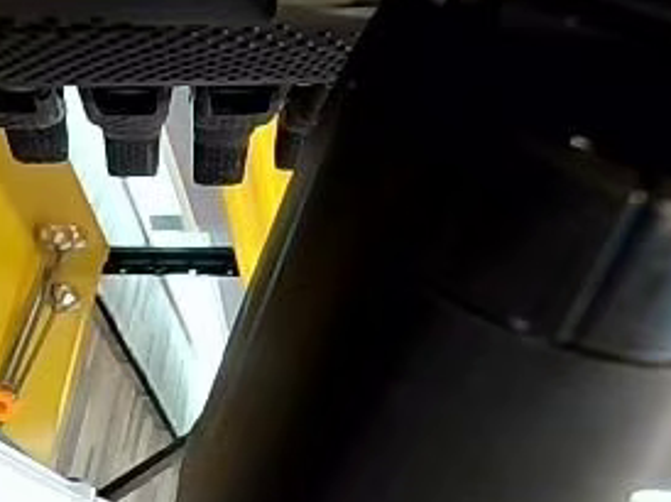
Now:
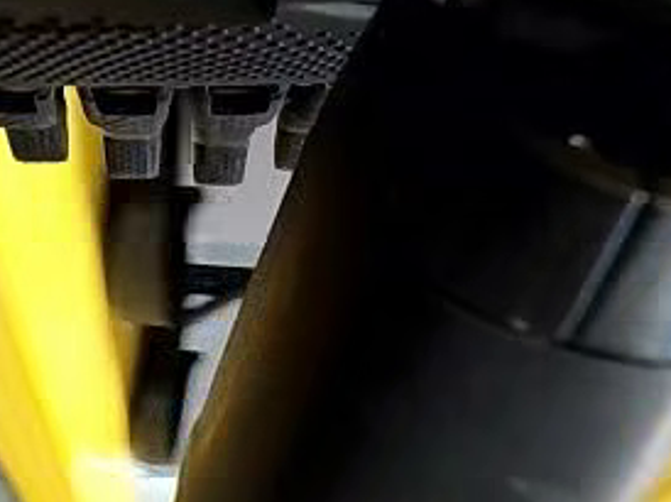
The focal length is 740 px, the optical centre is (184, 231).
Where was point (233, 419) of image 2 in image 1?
on the gripper
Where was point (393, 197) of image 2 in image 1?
on the gripper
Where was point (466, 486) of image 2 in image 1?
on the gripper
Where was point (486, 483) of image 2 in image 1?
on the gripper
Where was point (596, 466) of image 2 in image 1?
on the gripper
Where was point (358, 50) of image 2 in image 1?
on the gripper
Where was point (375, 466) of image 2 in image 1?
on the gripper
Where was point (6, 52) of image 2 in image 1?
on the gripper
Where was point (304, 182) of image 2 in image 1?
on the gripper
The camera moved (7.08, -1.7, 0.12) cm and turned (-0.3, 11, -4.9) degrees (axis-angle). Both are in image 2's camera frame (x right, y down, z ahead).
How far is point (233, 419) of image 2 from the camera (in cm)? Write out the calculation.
In image 1: it moves with the camera, so can't triangulate
Depth ≈ 8.0 cm
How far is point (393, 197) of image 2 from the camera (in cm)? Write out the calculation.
In image 1: it moves with the camera, so can't triangulate
Depth ≈ 6.3 cm
